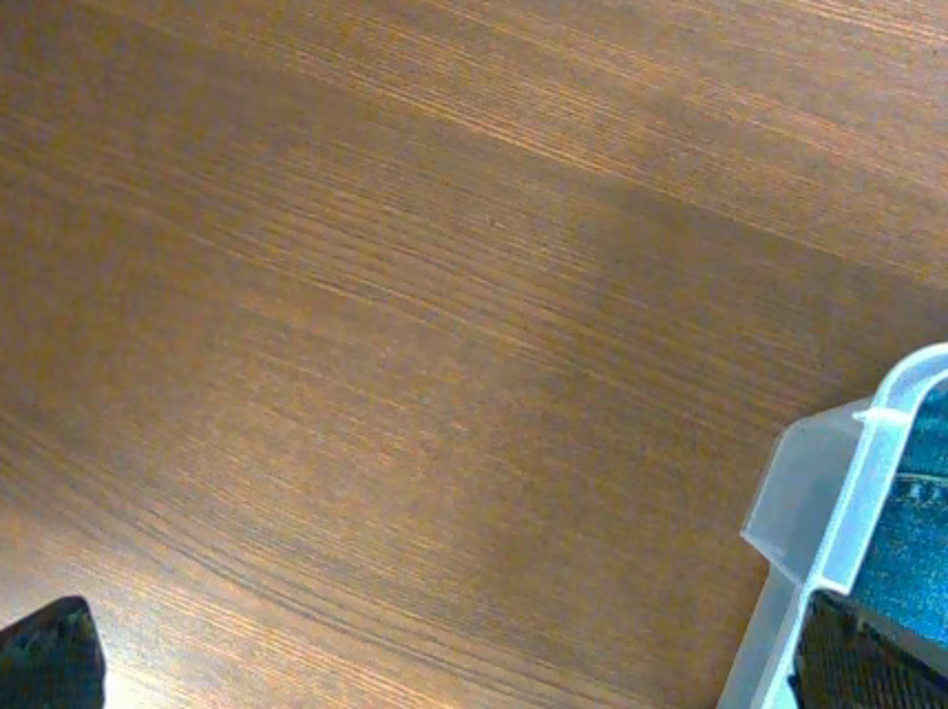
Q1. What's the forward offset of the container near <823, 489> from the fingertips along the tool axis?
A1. 13.3 centimeters

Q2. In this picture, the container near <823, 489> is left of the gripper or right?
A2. right

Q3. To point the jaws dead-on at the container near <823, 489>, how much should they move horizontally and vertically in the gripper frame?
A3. 12.7 centimeters right, 7.0 centimeters down

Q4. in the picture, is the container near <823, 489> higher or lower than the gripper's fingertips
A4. higher

